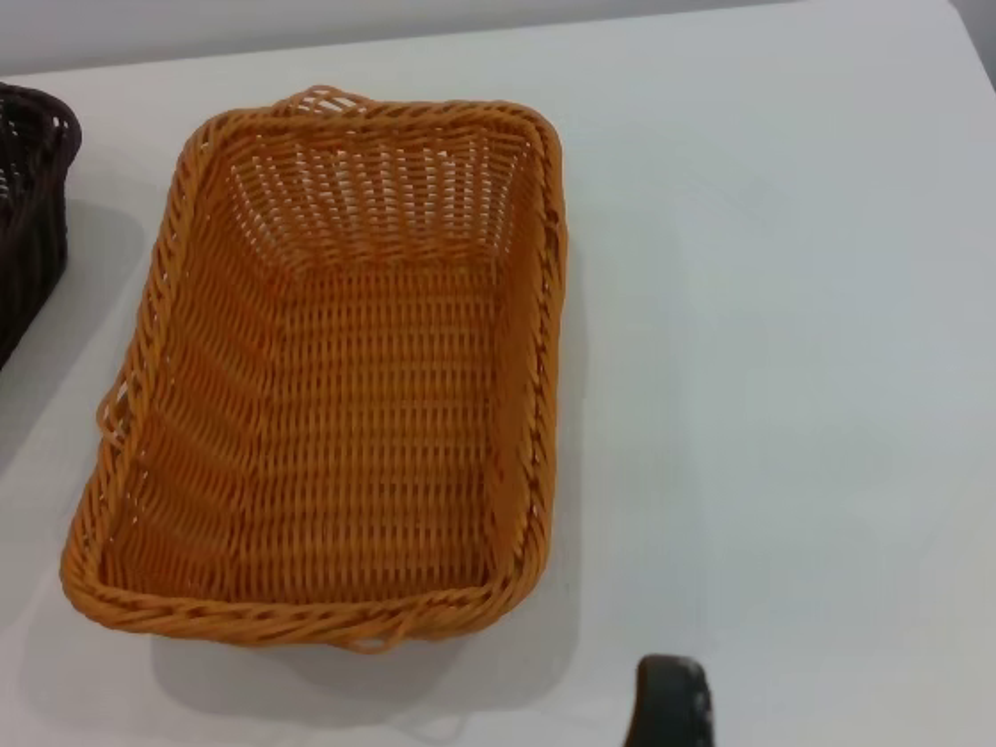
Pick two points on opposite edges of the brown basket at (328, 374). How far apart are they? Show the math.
Actual span: about 19.6 cm
Edges: (128, 353), (555, 389)
Span in the image = sqrt((555 - 128)^2 + (389 - 353)^2) = 429 px
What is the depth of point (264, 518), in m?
0.530
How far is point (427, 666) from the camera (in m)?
0.487
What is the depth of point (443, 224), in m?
0.613
